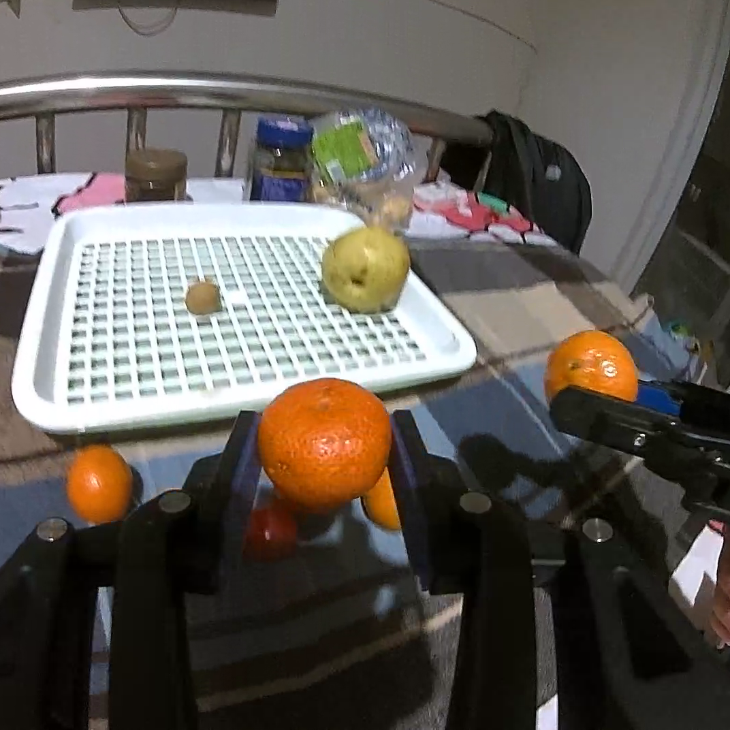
To sit at the horizontal centre of the frame, the small brown kiwi should move right.
Carrying the small brown kiwi to the pear means a horizontal move to the right in the frame.
Which way the pear moves to reach the white plastic lattice tray seen at x=115, y=351, left or right in the image: left.
